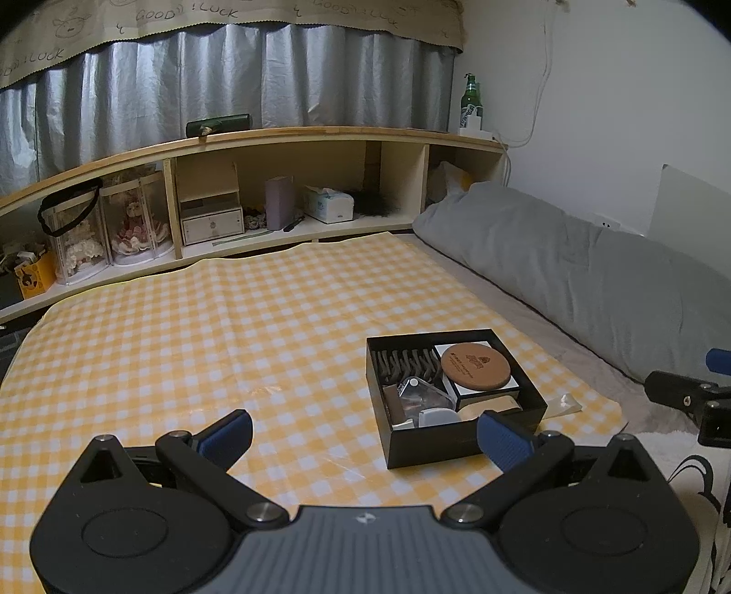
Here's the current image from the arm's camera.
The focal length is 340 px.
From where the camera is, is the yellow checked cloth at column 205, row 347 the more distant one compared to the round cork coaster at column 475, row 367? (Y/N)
Y
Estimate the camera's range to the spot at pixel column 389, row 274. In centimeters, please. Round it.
77 cm
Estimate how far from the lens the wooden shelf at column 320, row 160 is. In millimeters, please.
1004 mm
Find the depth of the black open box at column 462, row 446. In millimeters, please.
372 mm
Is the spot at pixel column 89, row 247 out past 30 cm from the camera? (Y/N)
Y
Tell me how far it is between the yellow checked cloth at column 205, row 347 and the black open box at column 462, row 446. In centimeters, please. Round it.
43 cm
